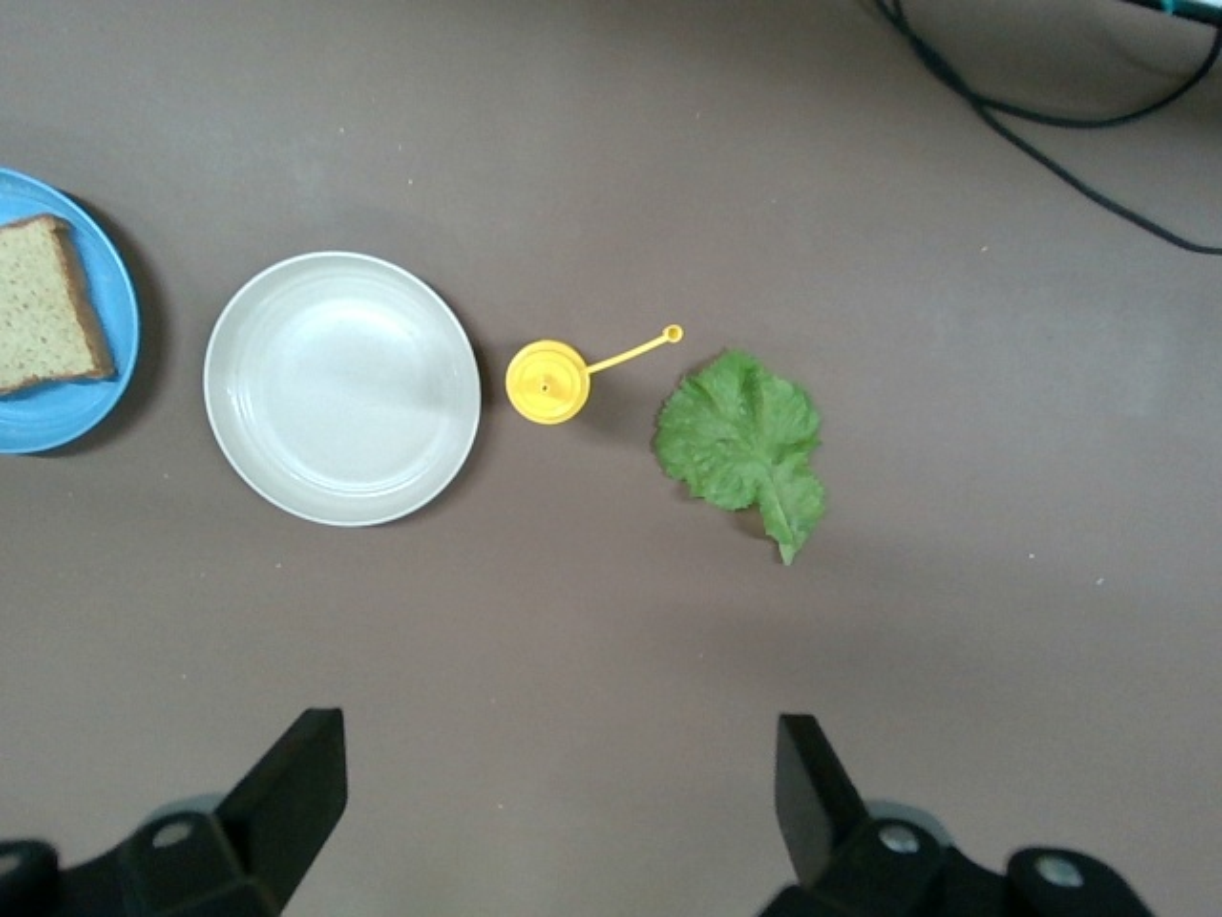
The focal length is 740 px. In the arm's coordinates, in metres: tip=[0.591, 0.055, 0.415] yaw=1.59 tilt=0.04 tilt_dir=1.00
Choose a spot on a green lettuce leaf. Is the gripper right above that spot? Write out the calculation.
Green lettuce leaf: pixel (736, 438)
Going straight down, the gripper lands at: (578, 465)
Offset right in the image ~ 0.119 m
Offset up in the image ~ 0.020 m
Image right, in the arm's axes = (cos(yaw), sin(yaw)) = (cos(1.59), sin(1.59)) = (-0.019, 1.000)
Image up, in the arm's axes = (-sin(yaw), cos(yaw)) = (-1.000, -0.019)
Move = offset right * image right + offset up * image up = 0.119 * (-0.019, 1.000) + 0.020 * (-1.000, -0.019) = (-0.022, 0.119) m
Goal = tip + move = (0.591, 0.055) + (-0.022, 0.119) = (0.569, 0.174) m
Distance to move = sqrt((-0.022)**2 + 0.119**2) = 0.121 m
Lined up (within 0.02 m)? 0.121 >= 0.02, so no
